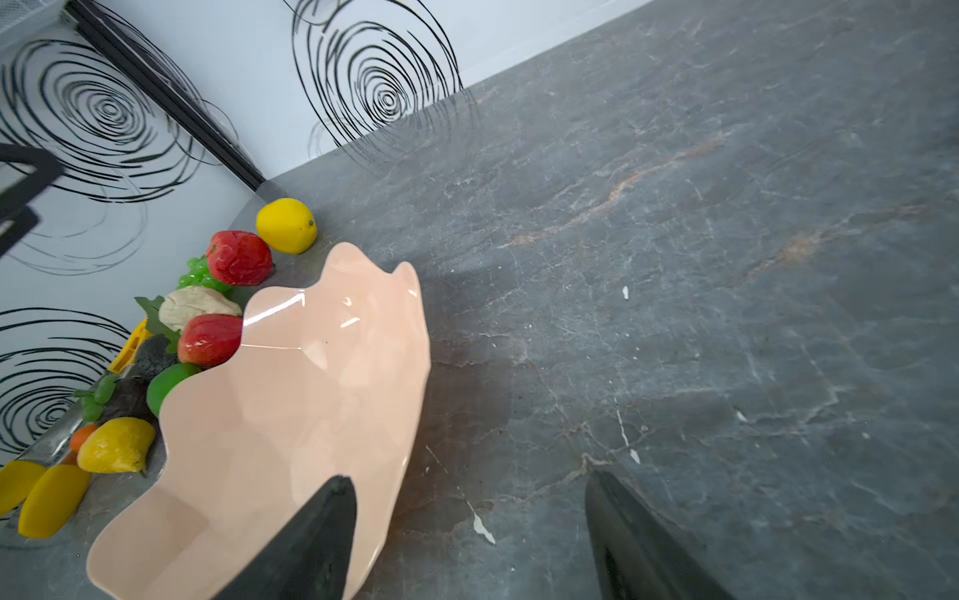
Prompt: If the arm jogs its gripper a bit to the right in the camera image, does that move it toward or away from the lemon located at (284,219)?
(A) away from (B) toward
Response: A

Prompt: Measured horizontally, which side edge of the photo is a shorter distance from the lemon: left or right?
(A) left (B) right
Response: A

